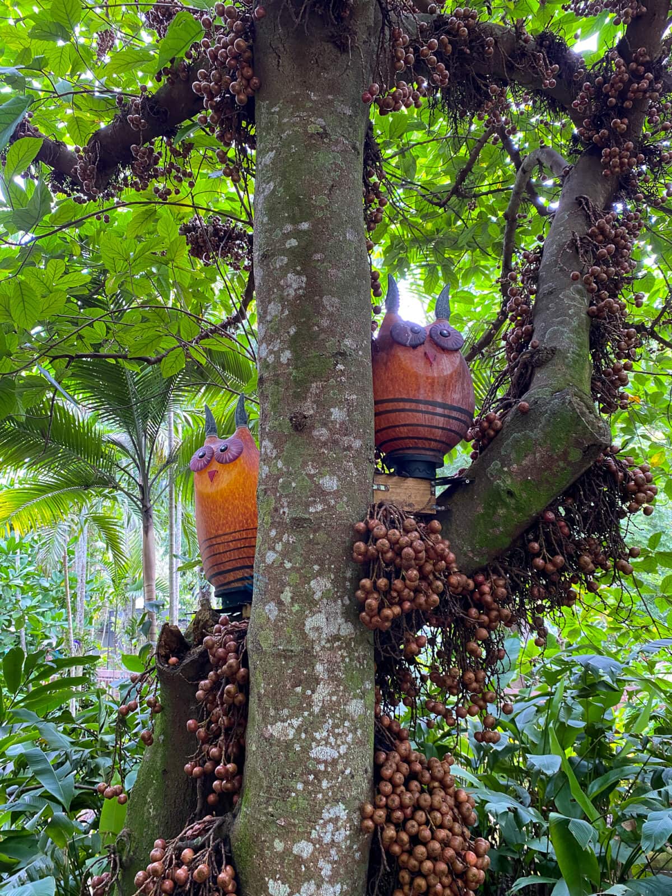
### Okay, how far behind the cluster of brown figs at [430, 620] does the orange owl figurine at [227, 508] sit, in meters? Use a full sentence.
Compared with the cluster of brown figs at [430, 620], the orange owl figurine at [227, 508] is farther from the lens by 0.29 meters.

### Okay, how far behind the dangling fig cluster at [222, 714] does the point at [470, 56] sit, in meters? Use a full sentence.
Compared with the dangling fig cluster at [222, 714], the point at [470, 56] is farther from the lens by 0.56 meters.

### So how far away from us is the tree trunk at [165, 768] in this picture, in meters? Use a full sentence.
The tree trunk at [165, 768] has a depth from the camera of 1.28 meters.

